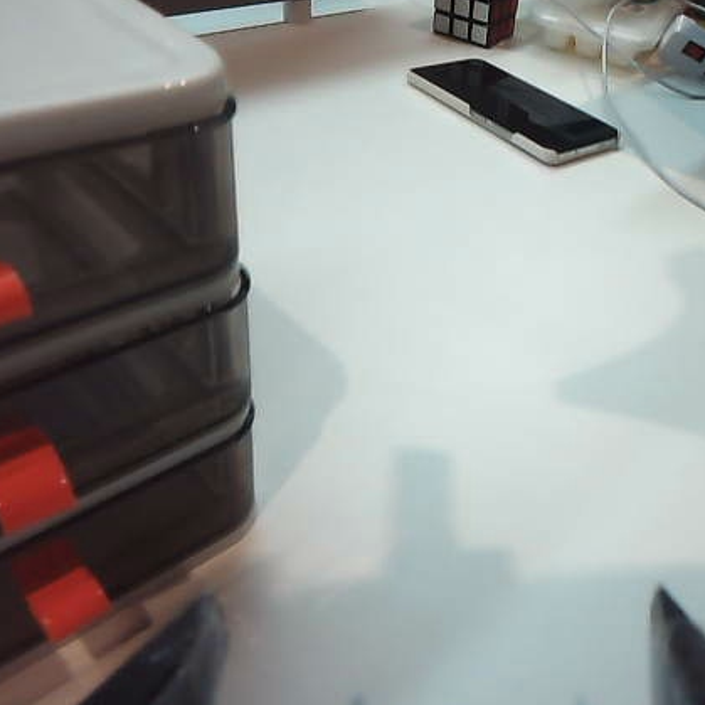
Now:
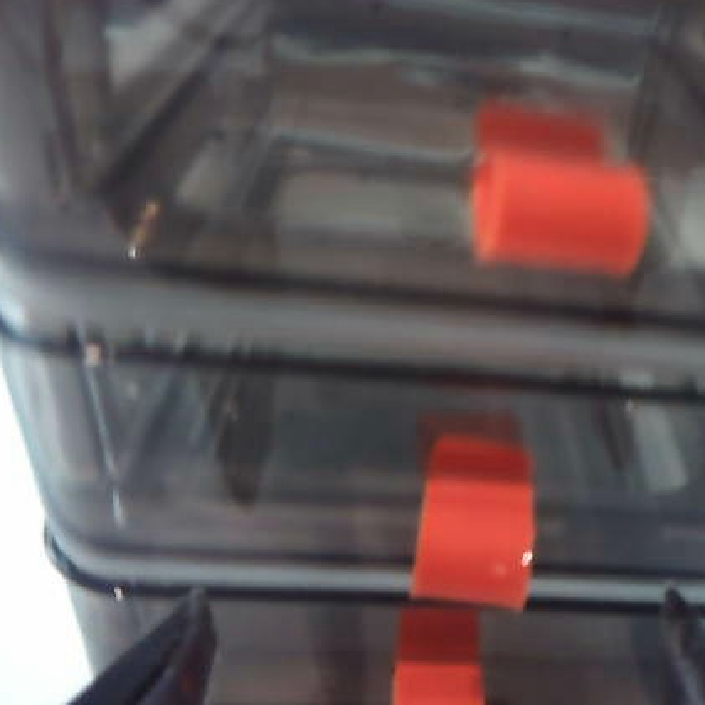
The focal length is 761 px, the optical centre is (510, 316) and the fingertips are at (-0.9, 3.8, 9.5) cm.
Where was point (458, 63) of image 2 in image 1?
out of view
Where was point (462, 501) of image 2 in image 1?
[7, 476]
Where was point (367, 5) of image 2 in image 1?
out of view
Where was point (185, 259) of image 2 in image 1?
out of view
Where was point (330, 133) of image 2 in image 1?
out of view
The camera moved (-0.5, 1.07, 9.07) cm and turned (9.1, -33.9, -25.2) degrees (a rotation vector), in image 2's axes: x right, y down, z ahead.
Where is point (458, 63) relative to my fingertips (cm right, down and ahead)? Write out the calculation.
Same point in image 1: out of view, so can't triangulate
Depth by eye: about 8.3 cm
Right of the camera = (x - centre x) * depth / focal length = (458 - 510) * 8.3 / 761 = -0.6 cm
Down from the camera = (y - centre y) * depth / focal length = (63 - 316) * 8.3 / 761 = -2.8 cm
From the fingertips = (right, down, depth) - fingertips = (-0.6, -2.8, 8.3) - (-0.9, 3.8, 9.5) = (0.3, -6.6, -1.2) cm
Would closing now pinch that exact spot? no
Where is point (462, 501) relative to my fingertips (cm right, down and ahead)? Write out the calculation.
Same point in image 1: (7, 476)
Lens distortion: small
With the camera's turn undone = (7, 476) rotated by (-9.1, 33.9, 25.2) degrees = (460, 458)
Shift in y = 458 - 501 = -43 px
Pixels from centre = 458 - 316 = 142 px
Depth = (focal length * move down - pixels from centre * move ahead) / shift = (761 * 1.07 - 142 * 9.07) / (-43) = (814.27 - 1287.94) / (-43) = -473.67 / (-43) = 11.0 cm
Right of the camera = (x - centre x) * depth / focal length = (462 - 510) * 11.0 / 761 = -0.7 cm
Down from the camera = (y - centre y) * depth / focal length = (501 - 316) * 11.0 / 761 = 2.7 cm
From the fingertips = (right, down, depth) - fingertips = (-0.7, 2.7, 11.0) - (-0.9, 3.8, 9.5) = (0.2, -1.1, 1.5) cm
Would closing now pinch that exact spot? no
